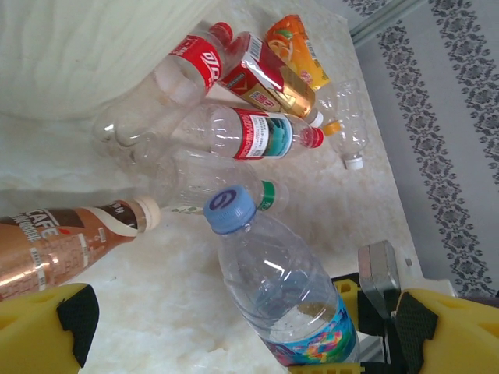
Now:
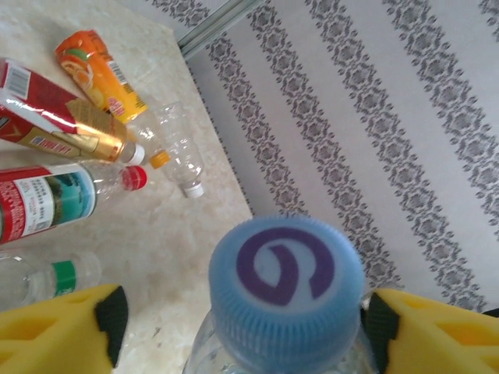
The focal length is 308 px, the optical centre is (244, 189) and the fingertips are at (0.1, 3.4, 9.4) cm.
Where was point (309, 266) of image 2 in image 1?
out of view
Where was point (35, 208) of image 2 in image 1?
[258, 137]
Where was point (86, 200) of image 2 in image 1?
[286, 142]
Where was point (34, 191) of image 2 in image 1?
[259, 125]
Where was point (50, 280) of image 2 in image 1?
[260, 191]
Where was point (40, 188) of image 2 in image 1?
[263, 124]
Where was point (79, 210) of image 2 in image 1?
[280, 148]
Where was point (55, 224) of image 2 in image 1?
[264, 154]
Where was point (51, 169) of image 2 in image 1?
[268, 113]
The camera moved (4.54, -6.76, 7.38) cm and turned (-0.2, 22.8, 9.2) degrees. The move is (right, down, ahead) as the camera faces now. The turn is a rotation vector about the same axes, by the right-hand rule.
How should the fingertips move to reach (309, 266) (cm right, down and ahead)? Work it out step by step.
Same point in image 1: out of view, so can't triangulate
Estimated depth ≈ 9.1 cm
Right of the camera = (x − centre x) × depth / focal length = (309 − 244) × 9.1 / 308 = 1.9 cm
Down from the camera = (y − centre y) × depth / focal length = (266 − 189) × 9.1 / 308 = 2.3 cm
From the fingertips = (right, down, depth) − fingertips = (1.9, 2.3, 9.1) − (0.1, 3.4, 9.4) = (1.8, -1.1, -0.3) cm
Would the fingertips close on that exact spot? maybe
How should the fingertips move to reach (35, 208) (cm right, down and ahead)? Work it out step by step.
Same point in image 1: (258, 137)
Lens distortion: small
Without the rotation = (258, 137) rotated by (0.2, -22.8, -9.2) degrees = (122, 141)
Parallax in x = 122 − 35 = 87 px
Pixels from centre = 122 − 244 = -122 px
Depth = (focal length × move right − pixels from centre × move ahead) / parallax = (308 × 4.54 − (-122) × 7.38) / 87 = (1398.32 − (-900.36)) / 87 = 2298.68 / 87 = 26.4 cm
Right of the camera ≈ -18.2 cm
Down from the camera ≈ 1.6 cm
From the fingertips = (right, down, depth) − fingertips = (-18.2, 1.6, 26.4) − (0.1, 3.4, 9.4) = (-18.3, -1.8, 17.0) cm
Would the fingertips close on that exact spot? no
